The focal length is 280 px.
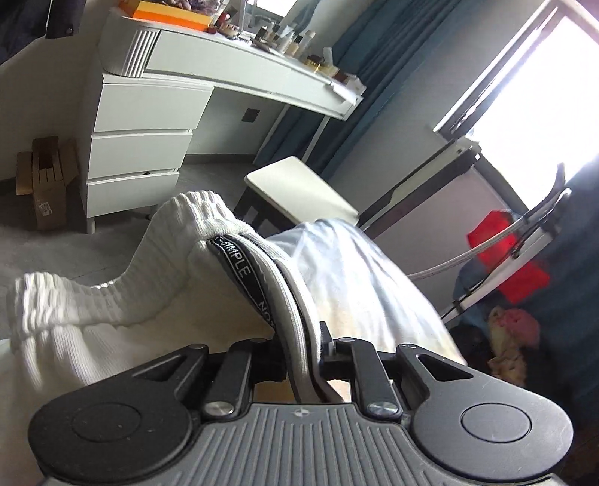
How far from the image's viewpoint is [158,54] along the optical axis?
1.658 feet

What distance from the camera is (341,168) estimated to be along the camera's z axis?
159.0 cm

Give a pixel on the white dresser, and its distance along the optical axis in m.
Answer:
(142, 123), 0.654 m

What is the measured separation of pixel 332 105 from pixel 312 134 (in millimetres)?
331

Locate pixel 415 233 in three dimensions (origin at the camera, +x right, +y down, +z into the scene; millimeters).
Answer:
(598, -141, 1382)

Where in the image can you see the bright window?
(524, 82)

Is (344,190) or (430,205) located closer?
(430,205)

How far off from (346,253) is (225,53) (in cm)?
70.6

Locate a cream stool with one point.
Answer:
(300, 191)

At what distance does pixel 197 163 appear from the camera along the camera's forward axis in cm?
146.5

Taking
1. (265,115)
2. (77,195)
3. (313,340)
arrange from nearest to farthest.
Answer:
1. (313,340)
2. (77,195)
3. (265,115)

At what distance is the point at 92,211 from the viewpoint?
2.495 feet

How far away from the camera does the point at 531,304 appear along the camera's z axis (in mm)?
1008

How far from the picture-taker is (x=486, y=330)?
98.7cm

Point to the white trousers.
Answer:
[180,277]

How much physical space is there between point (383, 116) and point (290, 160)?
67.3 cm

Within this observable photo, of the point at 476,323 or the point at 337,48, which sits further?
the point at 337,48

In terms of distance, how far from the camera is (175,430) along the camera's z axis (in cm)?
4.9

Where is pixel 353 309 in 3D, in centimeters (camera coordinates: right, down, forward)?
(6.2, 5.9, 32.7)

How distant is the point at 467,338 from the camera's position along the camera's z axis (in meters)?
0.966

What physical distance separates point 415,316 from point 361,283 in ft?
0.326
